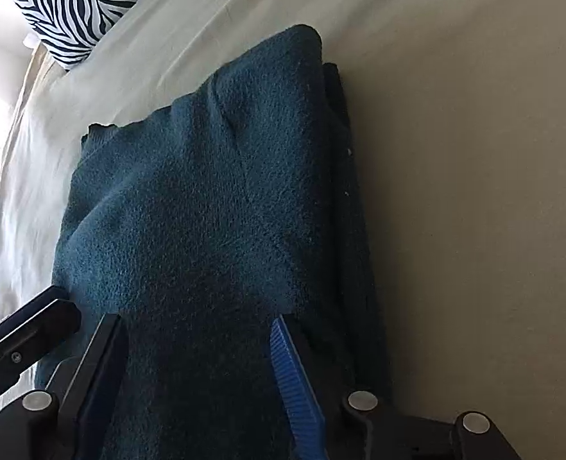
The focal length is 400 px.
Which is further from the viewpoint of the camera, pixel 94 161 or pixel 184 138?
pixel 94 161

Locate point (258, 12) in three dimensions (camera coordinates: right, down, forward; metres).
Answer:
(-0.013, -0.187, 0.307)

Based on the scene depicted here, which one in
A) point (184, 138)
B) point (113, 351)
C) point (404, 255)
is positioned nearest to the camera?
point (113, 351)

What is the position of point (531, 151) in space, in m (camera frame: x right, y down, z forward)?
(0.107, -0.031, 0.142)

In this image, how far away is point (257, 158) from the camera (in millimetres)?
182

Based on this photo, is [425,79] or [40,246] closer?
[425,79]

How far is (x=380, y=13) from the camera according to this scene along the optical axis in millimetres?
218

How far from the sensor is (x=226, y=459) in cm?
13.6

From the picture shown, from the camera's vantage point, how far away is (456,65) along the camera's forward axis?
0.577ft

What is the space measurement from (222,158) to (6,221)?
0.643 m

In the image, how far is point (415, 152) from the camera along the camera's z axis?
7.03 inches

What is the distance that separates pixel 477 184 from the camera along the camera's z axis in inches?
6.08

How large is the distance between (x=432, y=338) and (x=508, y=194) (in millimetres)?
65

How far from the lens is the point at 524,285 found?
13.0cm

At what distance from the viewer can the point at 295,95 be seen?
0.583 ft

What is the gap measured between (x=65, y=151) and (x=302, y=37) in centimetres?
45.1

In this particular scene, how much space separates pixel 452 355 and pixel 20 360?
0.219m

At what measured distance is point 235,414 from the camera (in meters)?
0.144

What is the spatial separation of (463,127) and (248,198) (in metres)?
0.106

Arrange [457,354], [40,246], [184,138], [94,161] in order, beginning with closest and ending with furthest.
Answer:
[457,354] < [184,138] < [94,161] < [40,246]

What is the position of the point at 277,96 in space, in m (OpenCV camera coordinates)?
(-0.001, -0.064, 0.185)

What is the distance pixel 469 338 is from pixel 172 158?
0.184m

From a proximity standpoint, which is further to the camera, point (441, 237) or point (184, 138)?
point (184, 138)
